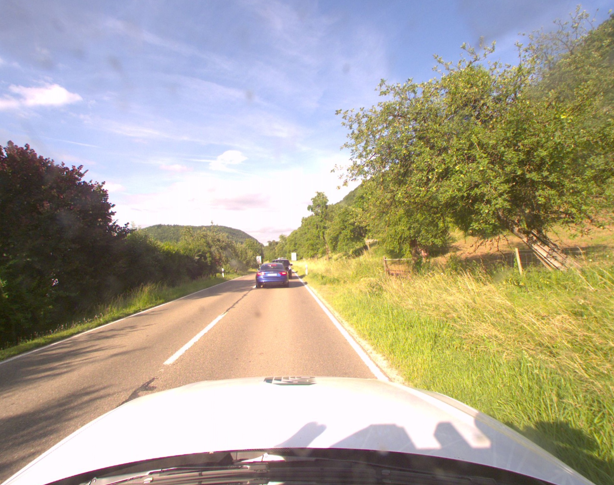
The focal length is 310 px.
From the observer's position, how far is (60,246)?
37.2ft

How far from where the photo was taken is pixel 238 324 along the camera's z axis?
7.35m

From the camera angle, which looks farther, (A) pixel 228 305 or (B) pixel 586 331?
(A) pixel 228 305

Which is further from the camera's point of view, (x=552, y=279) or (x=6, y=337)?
(x=6, y=337)

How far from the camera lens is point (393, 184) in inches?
345

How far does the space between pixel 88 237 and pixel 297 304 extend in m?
8.93

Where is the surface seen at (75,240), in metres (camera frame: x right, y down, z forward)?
(-9.04, -0.08, 11.62)

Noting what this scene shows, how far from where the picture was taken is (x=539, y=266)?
24.8 feet

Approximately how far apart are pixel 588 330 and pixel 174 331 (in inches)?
275

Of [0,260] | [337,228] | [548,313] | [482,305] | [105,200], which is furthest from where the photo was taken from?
[337,228]

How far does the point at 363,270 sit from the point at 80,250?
14.3 meters

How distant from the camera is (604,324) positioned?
391cm

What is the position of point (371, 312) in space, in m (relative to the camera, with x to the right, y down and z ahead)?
(1.55, 1.69, 7.72)

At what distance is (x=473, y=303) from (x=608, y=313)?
6.01 feet

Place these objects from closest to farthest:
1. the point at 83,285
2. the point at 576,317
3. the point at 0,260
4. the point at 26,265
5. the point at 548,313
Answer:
the point at 576,317 → the point at 548,313 → the point at 0,260 → the point at 26,265 → the point at 83,285

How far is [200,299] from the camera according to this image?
42.0 feet

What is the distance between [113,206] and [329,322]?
37.1 feet

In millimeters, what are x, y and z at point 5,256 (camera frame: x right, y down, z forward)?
(-10784, 479, 10425)

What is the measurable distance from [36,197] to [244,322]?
10.2 metres

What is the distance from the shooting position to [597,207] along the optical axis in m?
7.09

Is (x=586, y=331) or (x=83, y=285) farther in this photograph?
(x=83, y=285)

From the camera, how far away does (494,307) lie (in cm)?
533

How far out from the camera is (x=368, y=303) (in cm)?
887
